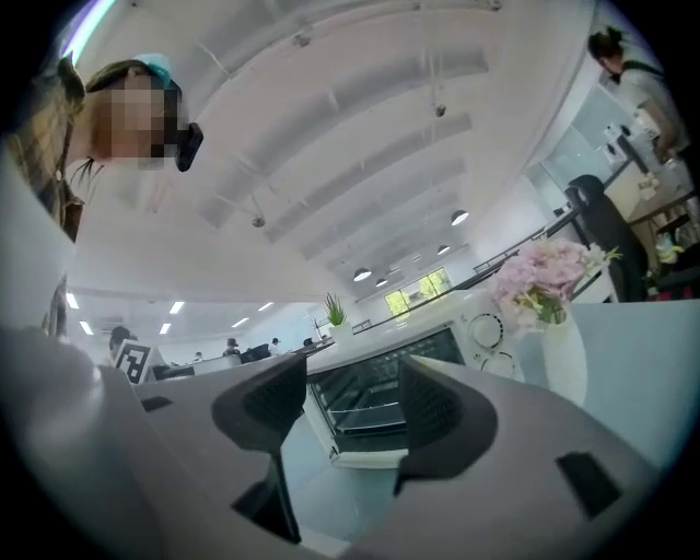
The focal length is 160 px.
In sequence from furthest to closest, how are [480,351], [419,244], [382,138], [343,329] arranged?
1. [419,244]
2. [382,138]
3. [343,329]
4. [480,351]

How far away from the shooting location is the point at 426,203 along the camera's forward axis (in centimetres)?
400.0

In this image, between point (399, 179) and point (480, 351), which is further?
point (399, 179)

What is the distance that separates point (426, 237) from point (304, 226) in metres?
3.93

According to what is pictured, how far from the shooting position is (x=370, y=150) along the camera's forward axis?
2.50 m

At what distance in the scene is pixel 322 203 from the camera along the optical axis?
10.666 ft

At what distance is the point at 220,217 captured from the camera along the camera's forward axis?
2.33 m

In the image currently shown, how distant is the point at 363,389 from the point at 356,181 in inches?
135.28

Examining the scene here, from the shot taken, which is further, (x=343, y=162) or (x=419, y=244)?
(x=419, y=244)

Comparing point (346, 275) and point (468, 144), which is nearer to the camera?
point (468, 144)

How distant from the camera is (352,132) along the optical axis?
211.2cm

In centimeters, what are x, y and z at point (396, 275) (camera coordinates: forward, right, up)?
(604.9, 167.3, 9.6)

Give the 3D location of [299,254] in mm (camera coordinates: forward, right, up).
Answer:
(4354, -1428, 636)

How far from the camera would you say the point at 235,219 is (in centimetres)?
251.8

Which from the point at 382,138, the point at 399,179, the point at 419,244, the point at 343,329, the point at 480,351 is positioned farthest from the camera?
the point at 419,244

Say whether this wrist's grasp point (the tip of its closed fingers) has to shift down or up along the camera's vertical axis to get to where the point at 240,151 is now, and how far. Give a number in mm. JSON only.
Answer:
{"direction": "up", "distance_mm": 1776}

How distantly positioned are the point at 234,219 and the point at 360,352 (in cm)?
329.4

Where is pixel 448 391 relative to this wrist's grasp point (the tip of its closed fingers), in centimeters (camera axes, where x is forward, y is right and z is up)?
(-5.6, 4.4, 1.0)

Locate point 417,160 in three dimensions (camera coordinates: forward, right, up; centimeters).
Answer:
(288.8, 136.5, 244.7)

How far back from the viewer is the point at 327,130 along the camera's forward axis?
1.88m

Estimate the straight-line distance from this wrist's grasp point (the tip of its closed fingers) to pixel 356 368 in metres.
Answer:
0.47

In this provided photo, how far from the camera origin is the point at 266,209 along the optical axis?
2758 mm

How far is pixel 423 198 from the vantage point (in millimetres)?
3835

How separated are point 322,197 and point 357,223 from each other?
119.8 centimetres

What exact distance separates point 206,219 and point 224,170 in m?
0.99

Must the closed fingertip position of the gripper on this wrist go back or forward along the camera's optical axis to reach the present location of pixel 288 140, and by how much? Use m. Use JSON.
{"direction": "forward", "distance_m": 1.725}

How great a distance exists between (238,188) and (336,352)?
2.95 meters
